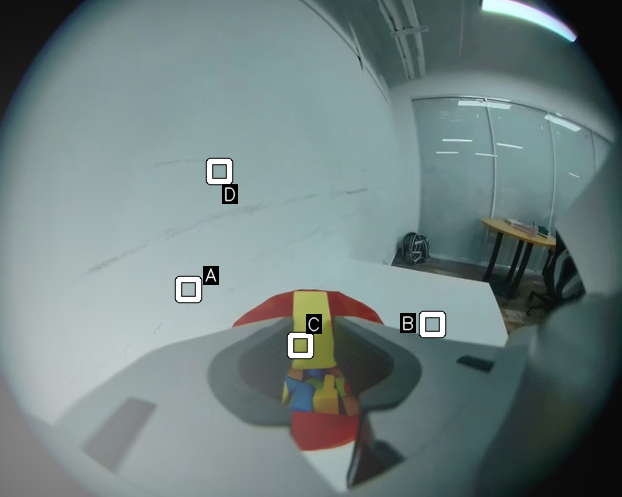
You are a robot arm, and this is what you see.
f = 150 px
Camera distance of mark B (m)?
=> Roughly 0.282 m.
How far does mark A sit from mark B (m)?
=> Roughly 0.531 m.
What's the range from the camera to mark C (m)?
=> Roughly 0.080 m.
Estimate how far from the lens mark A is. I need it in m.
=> Roughly 0.195 m.
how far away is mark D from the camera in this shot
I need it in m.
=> Roughly 0.211 m.
